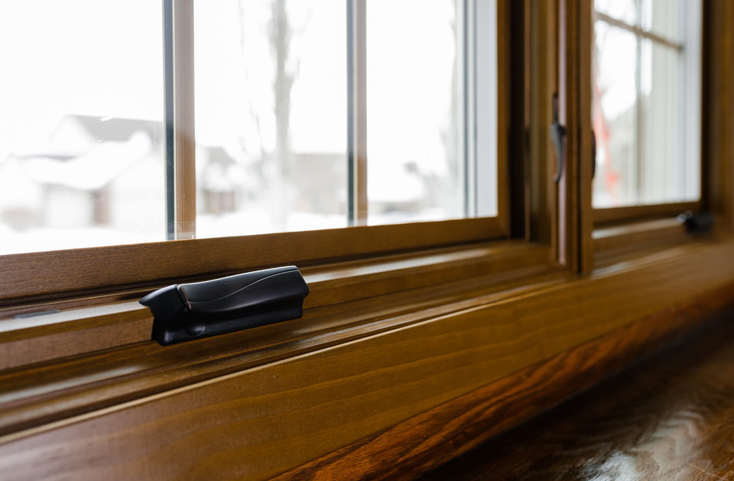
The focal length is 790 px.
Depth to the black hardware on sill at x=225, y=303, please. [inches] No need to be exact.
Looks like 23 inches.
